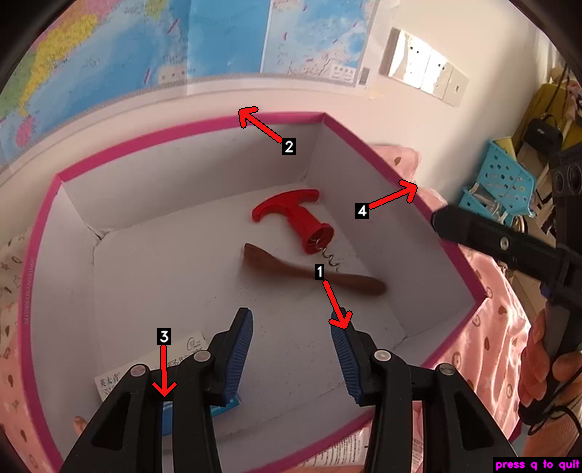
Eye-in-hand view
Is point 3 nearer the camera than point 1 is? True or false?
true

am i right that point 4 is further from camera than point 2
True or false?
true

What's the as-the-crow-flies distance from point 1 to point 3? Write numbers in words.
eight centimetres

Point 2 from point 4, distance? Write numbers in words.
thirty-four centimetres

